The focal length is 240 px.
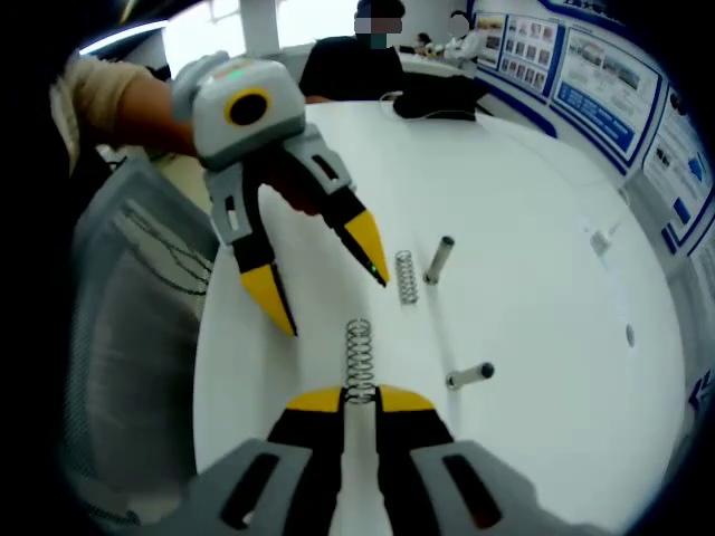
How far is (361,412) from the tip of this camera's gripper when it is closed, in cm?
5.8

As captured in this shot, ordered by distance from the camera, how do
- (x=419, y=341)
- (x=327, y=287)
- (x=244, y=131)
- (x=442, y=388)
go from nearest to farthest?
(x=244, y=131) < (x=442, y=388) < (x=419, y=341) < (x=327, y=287)

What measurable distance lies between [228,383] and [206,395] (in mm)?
30

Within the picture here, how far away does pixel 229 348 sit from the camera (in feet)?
0.607

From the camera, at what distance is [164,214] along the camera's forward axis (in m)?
0.189

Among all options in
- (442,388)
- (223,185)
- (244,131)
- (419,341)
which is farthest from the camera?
(419,341)

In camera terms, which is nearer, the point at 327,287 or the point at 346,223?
the point at 346,223

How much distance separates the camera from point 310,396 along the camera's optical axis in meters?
0.085

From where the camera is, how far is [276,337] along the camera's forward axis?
7.60 inches

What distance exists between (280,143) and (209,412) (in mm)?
232

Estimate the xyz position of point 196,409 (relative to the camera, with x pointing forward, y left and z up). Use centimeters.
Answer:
(15.2, 15.4, -12.4)

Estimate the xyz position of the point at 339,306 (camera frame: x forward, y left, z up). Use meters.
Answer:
(0.210, 0.020, -0.028)

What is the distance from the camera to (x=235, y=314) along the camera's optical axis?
203 millimetres

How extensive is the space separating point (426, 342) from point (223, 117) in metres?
0.222

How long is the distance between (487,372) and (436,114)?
56.6cm

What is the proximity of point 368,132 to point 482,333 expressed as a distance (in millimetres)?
400

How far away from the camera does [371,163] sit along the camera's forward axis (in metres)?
0.331

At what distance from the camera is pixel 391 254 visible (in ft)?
0.790

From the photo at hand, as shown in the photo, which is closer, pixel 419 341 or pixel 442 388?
pixel 442 388

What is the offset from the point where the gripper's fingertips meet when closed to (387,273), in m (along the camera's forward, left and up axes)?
(0.025, -0.012, 0.064)

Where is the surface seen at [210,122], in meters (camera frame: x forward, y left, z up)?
(0.091, 0.085, 0.087)

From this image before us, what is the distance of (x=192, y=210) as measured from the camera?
218mm

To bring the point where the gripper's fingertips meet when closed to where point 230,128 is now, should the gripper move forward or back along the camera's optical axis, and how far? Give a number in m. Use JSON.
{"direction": "back", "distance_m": 0.021}

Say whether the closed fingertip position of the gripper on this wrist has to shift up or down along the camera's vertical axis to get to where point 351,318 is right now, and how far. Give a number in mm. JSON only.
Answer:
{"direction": "up", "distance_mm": 24}

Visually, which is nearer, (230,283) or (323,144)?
(323,144)

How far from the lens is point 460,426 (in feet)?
0.501

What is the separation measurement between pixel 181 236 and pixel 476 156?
1.602 feet
